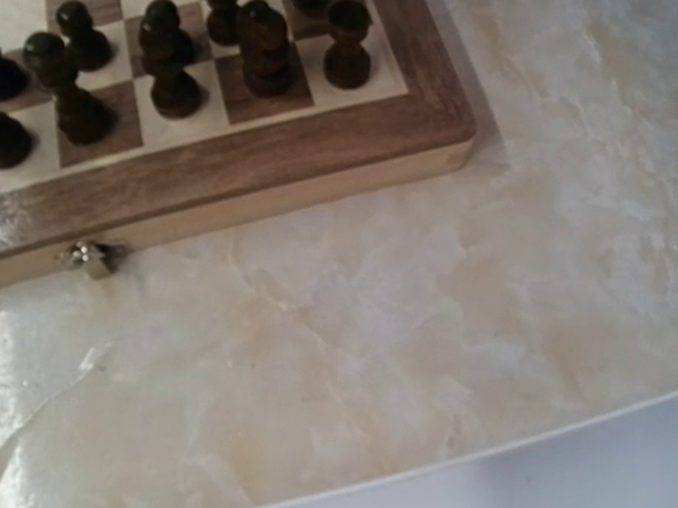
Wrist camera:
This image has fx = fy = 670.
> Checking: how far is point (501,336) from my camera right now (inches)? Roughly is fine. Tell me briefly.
Depth: 9 inches.
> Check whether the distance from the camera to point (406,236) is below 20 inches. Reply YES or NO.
YES
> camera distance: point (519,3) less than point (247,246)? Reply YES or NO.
NO
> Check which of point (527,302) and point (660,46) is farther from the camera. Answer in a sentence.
Point (660,46), it's more distant.
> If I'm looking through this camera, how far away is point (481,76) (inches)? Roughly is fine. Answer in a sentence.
That's 11 inches.
